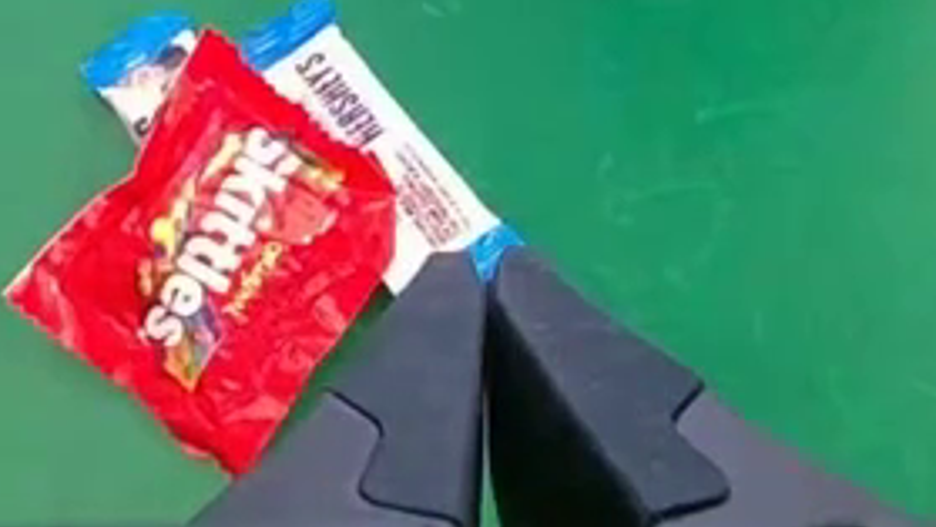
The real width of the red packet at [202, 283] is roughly 6.3cm.
